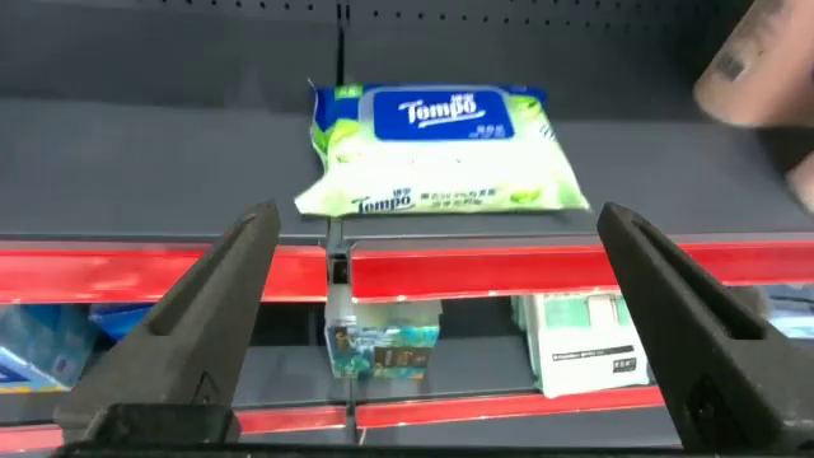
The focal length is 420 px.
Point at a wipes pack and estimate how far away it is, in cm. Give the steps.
Location: (434, 148)
Opposite edges: (317, 151), (558, 145)
Span in the image = sqrt((558 - 317)**2 + (151 - 145)**2) = 241 px
Real span ~ 16.8 cm
Distance from the camera = focal length * real span / span in the image = 420 * 16.8 / 241 = 29.3 cm
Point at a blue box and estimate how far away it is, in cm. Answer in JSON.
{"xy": [48, 332], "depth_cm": 54.3}
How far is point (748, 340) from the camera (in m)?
0.075
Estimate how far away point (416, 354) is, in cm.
55.1
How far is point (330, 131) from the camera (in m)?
0.296
